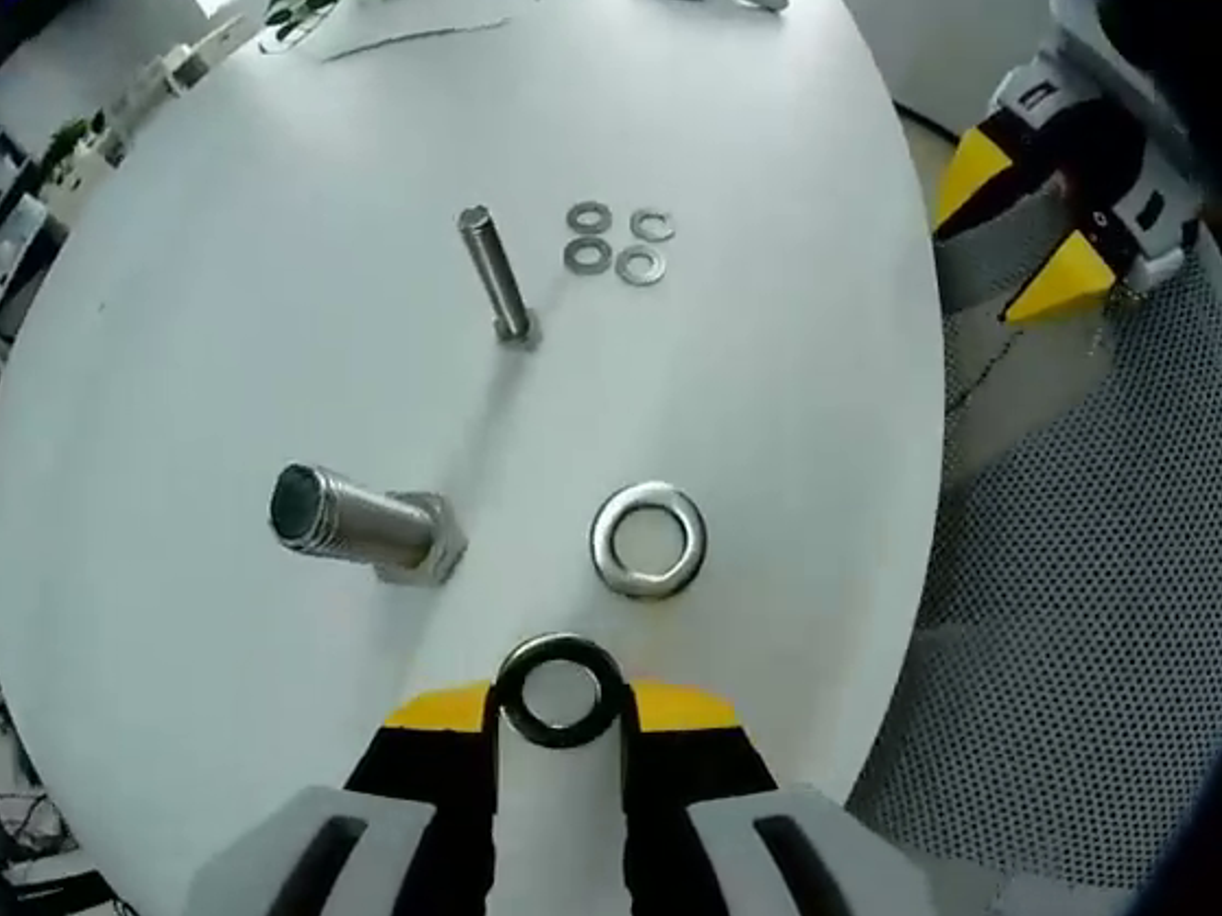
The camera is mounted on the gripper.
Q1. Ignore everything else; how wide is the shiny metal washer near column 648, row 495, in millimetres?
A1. 36 mm.

